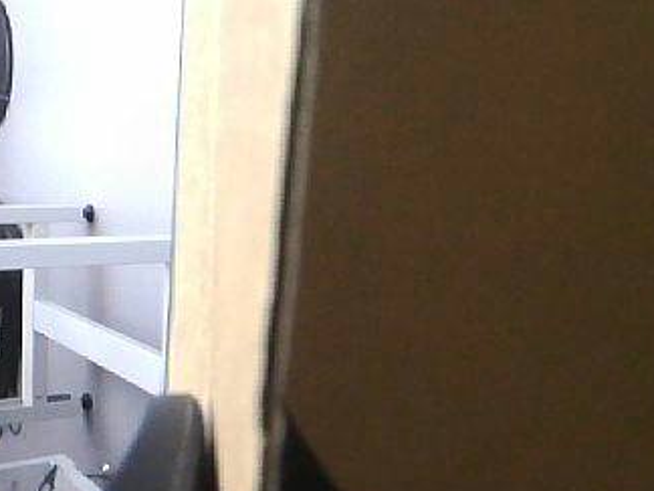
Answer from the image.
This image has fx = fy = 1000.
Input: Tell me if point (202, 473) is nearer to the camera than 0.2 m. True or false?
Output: True
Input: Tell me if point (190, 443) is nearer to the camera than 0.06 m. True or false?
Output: False
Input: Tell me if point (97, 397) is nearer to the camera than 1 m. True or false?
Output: False
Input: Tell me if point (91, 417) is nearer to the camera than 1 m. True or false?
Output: False
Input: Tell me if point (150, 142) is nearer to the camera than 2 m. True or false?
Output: False
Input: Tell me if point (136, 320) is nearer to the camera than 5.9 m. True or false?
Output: True
